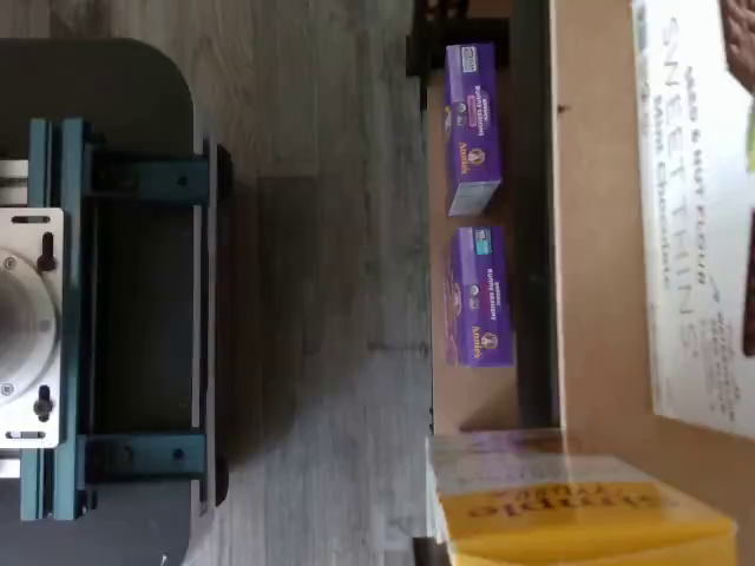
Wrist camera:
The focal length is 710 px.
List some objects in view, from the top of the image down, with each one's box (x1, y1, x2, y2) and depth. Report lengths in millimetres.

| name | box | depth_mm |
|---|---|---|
| white snack box | [632, 0, 755, 437] | 194 |
| purple box | [445, 44, 501, 216] | 705 |
| purple box | [446, 226, 514, 367] | 691 |

